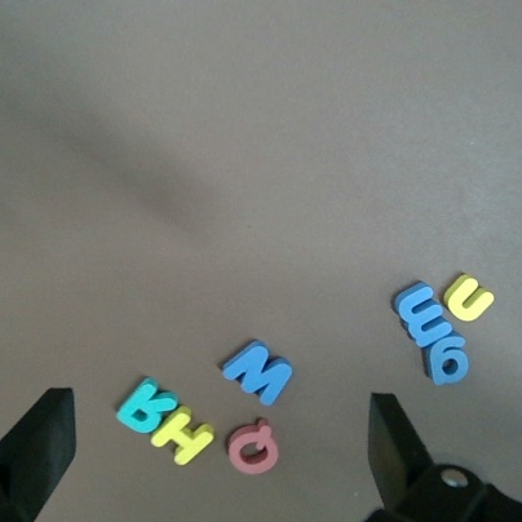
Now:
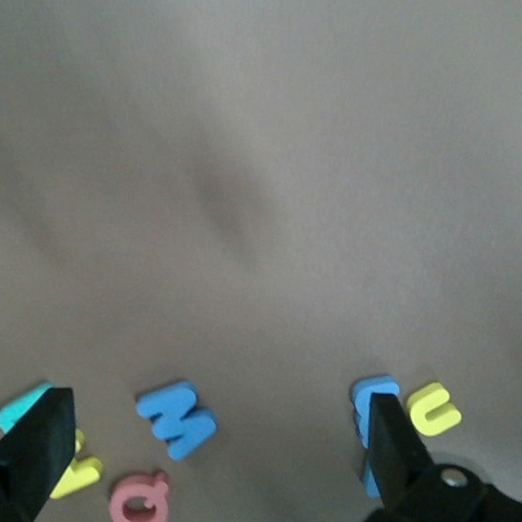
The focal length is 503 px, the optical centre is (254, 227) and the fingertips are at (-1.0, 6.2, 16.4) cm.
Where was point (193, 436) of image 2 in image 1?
[276, 382]
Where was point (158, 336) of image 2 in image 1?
[220, 312]
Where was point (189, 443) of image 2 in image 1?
[275, 389]
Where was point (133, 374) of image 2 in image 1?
[210, 347]
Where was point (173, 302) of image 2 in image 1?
[223, 281]
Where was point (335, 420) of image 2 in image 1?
[387, 332]
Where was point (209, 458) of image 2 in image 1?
[295, 395]
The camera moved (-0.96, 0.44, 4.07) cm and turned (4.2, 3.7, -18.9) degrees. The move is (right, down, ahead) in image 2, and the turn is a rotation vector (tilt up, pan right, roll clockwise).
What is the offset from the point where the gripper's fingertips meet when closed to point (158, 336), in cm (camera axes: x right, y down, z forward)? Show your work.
In image 1: (220, 312)
Lens distortion: small
Without the rotation = (220, 312) rotated by (-4.2, -3.7, 18.9) degrees = (155, 329)
Disparity in y = 329 - 336 = -7 px, too small to triangulate
Depth by eye ≈ 26.0 cm
Right of the camera = (x - centre x) × depth / focal length = (158 - 254) × 26.0 / 503 = -5.0 cm
Down from the camera = (y - centre y) × depth / focal length = (336 - 227) × 26.0 / 503 = 5.6 cm
Offset = (right, down, depth) - fingertips = (-5.0, 5.6, 26.0) - (-1.0, 6.2, 16.4) = (-4.0, -0.6, 9.6) cm
Between the fingers? no
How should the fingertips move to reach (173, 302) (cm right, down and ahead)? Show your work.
In image 1: (223, 281)
Lens distortion: small
Without the rotation = (223, 281) rotated by (-4.2, -3.7, 18.9) degrees = (168, 300)
Disparity in x = 168 - 173 = -5 px, too small to triangulate
Depth by eye ≈ 25.6 cm
Right of the camera = (x - centre x) × depth / focal length = (173 - 254) × 25.6 / 503 = -4.1 cm
Down from the camera = (y - centre y) × depth / focal length = (302 - 227) × 25.6 / 503 = 3.8 cm
Offset = (right, down, depth) - fingertips = (-4.1, 3.8, 25.6) - (-1.0, 6.2, 16.4) = (-3.1, -2.4, 9.2) cm
Between the fingers? no
